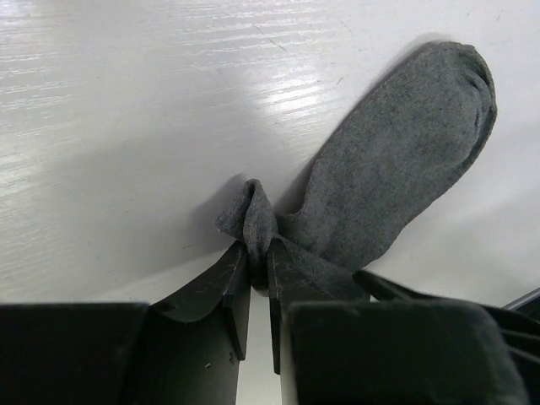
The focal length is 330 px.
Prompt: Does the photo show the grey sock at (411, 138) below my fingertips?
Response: No.

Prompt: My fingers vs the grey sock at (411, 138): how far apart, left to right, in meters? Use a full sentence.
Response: Seen from the wrist camera, the grey sock is offset from the fingertips by 0.074 m to the right.

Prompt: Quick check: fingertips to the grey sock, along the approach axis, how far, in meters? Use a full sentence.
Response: Counting only the direction the gripper points, the grey sock is ahead of the jaw tips by 0.046 m.

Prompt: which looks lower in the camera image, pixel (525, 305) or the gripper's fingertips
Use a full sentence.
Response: In the camera image, pixel (525, 305) appears lower than the gripper's fingertips.

